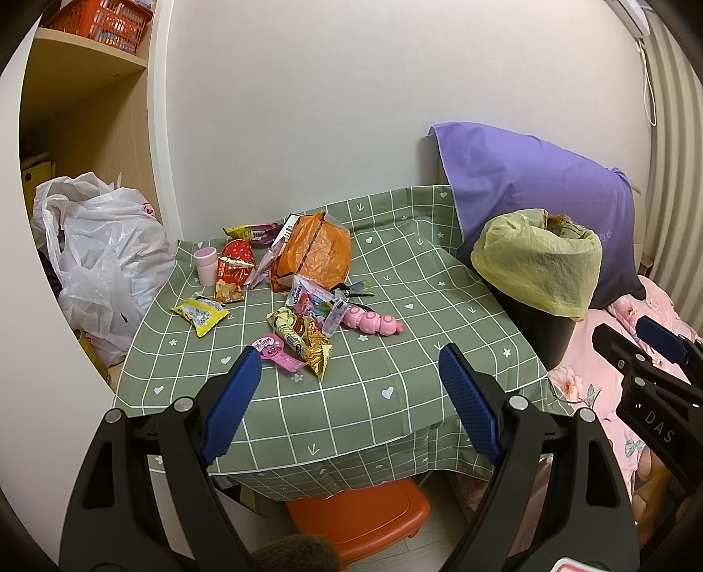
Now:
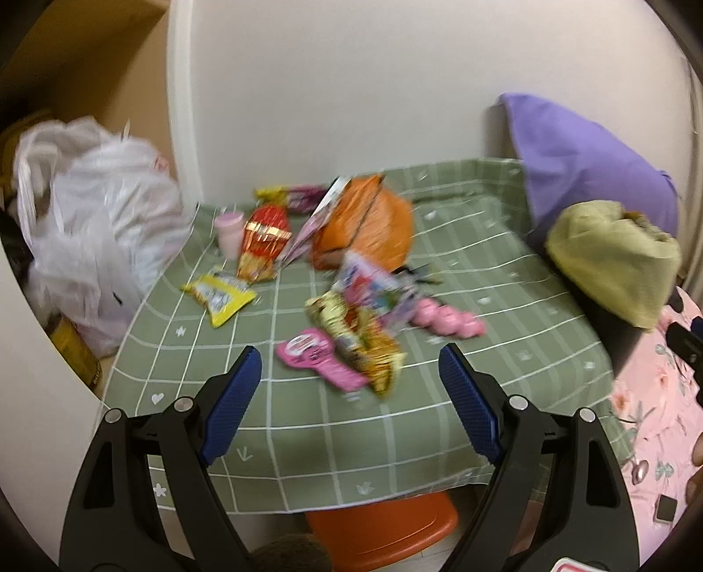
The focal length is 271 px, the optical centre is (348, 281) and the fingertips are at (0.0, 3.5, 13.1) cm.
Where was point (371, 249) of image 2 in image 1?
[315, 272]
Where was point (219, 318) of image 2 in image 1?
[202, 331]
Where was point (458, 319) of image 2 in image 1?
[380, 320]
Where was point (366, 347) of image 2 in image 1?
[308, 343]
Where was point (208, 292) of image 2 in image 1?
[192, 312]
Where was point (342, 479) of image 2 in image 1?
[294, 439]
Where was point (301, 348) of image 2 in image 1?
[260, 347]
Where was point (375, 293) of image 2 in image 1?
[315, 305]
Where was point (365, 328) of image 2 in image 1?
[307, 330]
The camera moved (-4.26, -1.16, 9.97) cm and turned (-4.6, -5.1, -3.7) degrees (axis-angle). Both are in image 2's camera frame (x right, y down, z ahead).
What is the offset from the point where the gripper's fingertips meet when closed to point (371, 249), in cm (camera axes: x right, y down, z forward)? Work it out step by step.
Same point in image 1: (315, 272)
Lens distortion: small
Corrected for the turn = (315, 272) rotated by (4.6, 5.1, 3.7) degrees = (340, 249)
Shift in x = 340 - 371 = -31 px
Pixels from centre = 340 - 348 = -8 px
Depth = (focal length * move right - pixels from centre * move ahead) / shift = (271 * (-4.26) - (-8) * 9.97) / (-31) = (-1154.46 - (-79.76)) / (-31) = -1074.7 / (-31) = 34.7 cm
Right of the camera = (x - centre x) * depth / focal length = (371 - 348) * 34.7 / 271 = 2.9 cm
Down from the camera = (y - centre y) * depth / focal length = (249 - 281) * 34.7 / 271 = -4.1 cm
From the fingertips = (right, down, depth) - fingertips = (2.9, -4.1, 34.7) - (0.0, 3.5, 13.1) = (2.9, -7.6, 21.6) cm
If I closed now, would that point be between the fingertips? no
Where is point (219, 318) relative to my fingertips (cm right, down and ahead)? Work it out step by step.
Same point in image 1: (202, 331)
Lens distortion: too large to triangulate
Depth by eye: about 28.4 cm
Right of the camera: about -14.8 cm
Down from the camera: about 4.2 cm
From the fingertips = (right, down, depth) - fingertips = (-14.8, 4.2, 28.4) - (0.0, 3.5, 13.1) = (-14.8, 0.7, 15.3) cm
If I closed now, would that point be between the fingertips? no
